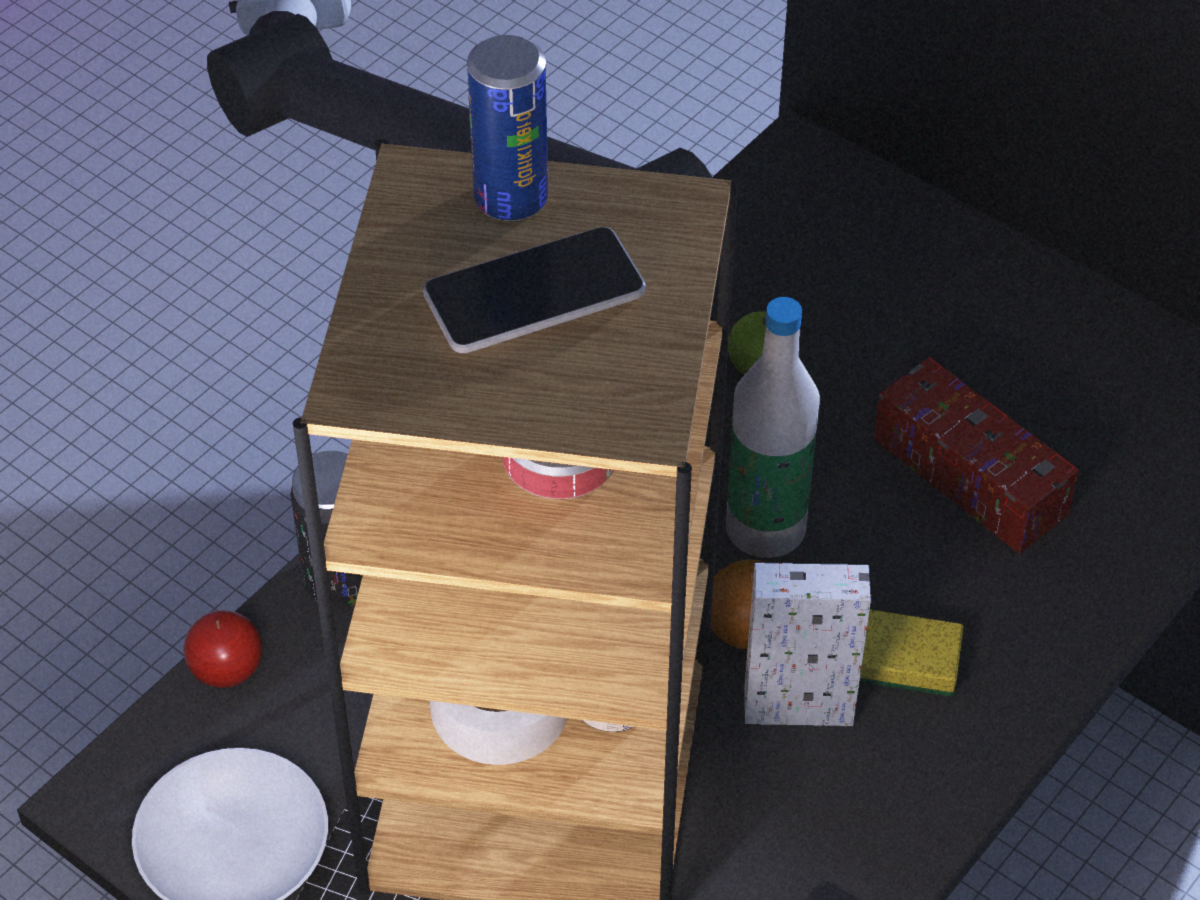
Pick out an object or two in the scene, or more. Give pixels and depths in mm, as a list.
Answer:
- bowl (230, 828): 2198 mm
- phone (533, 289): 1756 mm

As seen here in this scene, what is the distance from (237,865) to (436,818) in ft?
0.57

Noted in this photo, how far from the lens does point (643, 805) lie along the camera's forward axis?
2030mm

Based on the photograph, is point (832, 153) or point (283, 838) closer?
point (283, 838)

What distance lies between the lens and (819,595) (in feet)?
6.98

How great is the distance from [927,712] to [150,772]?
2.262 feet

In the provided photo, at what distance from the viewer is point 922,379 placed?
2438mm

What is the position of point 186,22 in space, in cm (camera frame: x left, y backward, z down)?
(61.6, -380.3, -63.7)

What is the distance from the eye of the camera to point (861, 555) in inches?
94.15

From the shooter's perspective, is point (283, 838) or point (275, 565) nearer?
point (283, 838)

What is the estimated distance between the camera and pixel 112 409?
3.32 meters

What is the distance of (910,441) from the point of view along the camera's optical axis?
95.73 inches

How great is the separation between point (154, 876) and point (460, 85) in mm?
1812

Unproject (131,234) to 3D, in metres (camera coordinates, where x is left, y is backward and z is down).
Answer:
(0.646, -3.524, -0.297)

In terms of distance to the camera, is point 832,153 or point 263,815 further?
point 832,153

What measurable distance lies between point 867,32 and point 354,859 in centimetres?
103.4

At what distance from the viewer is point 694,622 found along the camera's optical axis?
2.14 m

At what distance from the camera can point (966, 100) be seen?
258.8 centimetres
